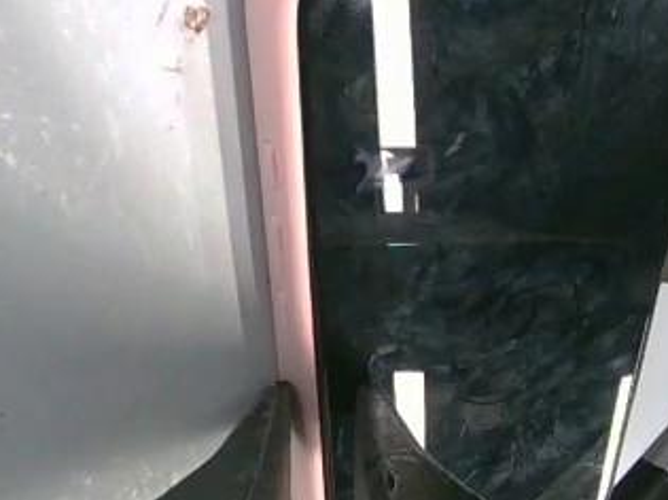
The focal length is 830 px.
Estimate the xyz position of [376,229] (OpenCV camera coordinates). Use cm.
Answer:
(0.7, -0.3, 12.9)

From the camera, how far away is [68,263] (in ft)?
0.356

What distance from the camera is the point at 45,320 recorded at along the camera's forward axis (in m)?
0.109

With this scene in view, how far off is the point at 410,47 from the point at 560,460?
0.105 meters

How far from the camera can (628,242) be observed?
155 mm

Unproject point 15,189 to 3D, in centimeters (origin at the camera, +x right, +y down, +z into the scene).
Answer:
(-3.8, -0.7, 10.0)

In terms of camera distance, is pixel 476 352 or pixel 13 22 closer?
pixel 13 22

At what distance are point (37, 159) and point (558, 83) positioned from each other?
7.8 cm

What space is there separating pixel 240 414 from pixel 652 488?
29.8 centimetres

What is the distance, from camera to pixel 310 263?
12.7cm

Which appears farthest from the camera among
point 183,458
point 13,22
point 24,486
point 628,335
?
point 628,335

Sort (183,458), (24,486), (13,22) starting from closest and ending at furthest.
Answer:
(13,22) → (24,486) → (183,458)

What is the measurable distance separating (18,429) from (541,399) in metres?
0.102

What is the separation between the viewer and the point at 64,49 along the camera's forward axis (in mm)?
98

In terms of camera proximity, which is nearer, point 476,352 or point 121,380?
point 121,380

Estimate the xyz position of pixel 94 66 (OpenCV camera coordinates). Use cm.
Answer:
(-2.9, -2.2, 10.2)

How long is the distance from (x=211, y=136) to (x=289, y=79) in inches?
0.59

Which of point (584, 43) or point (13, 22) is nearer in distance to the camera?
point (13, 22)

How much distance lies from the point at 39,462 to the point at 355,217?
2.30 inches

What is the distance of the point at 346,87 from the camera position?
0.378 feet

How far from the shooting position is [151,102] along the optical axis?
109mm

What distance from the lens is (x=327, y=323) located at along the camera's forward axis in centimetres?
13.3

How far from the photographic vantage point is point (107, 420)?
0.122m
